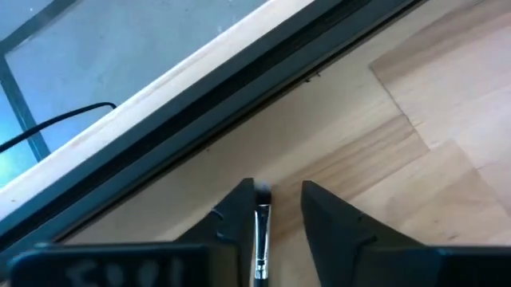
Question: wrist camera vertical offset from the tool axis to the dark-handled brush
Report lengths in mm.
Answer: 3 mm down relative to the gripper axis.

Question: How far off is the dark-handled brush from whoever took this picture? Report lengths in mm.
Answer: Roughly 109 mm.

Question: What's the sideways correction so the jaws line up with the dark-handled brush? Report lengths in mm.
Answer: 8 mm left or so.

